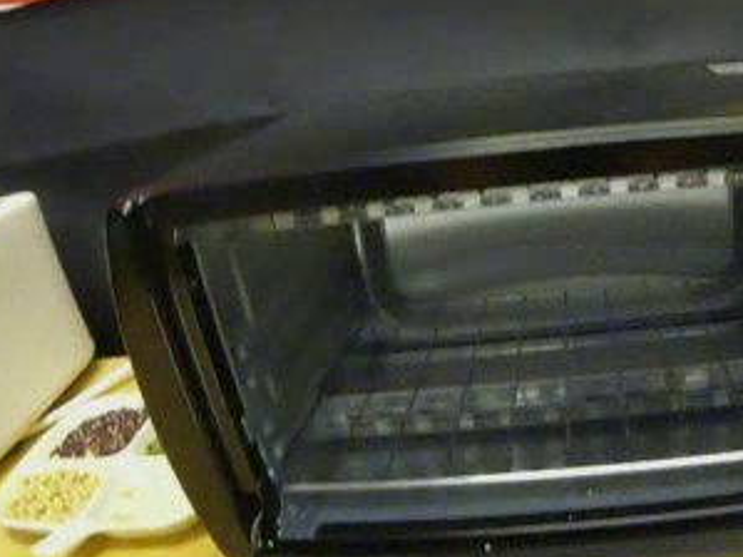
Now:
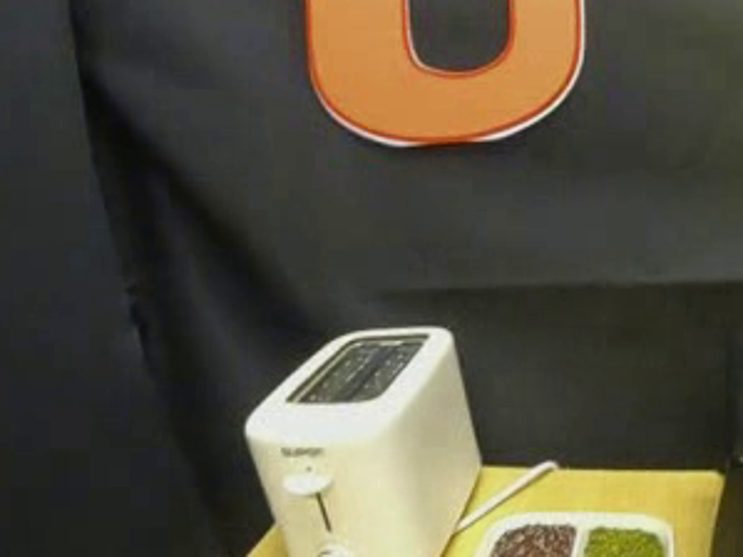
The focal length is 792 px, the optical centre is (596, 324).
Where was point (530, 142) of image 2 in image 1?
out of view
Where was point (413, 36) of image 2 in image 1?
out of view
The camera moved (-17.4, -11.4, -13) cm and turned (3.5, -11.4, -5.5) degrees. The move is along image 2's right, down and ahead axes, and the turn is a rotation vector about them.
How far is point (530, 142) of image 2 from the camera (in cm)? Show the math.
In image 1: out of view, so can't triangulate
Depth ~ 71.3 cm
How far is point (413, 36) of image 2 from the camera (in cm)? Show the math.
In image 1: out of view, so can't triangulate
Depth ~ 68.8 cm
